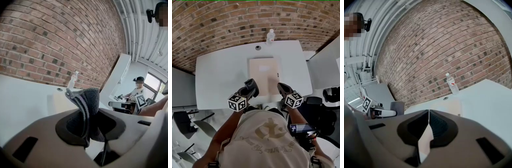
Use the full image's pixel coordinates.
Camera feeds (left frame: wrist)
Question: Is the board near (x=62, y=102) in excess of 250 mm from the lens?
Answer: yep

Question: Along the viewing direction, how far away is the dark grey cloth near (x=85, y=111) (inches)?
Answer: 3.3

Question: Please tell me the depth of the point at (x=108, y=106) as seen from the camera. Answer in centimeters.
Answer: 100.6

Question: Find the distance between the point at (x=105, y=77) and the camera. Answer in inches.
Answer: 45.2

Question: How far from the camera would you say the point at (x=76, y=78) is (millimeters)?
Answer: 532

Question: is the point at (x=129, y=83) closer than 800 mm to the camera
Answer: nope

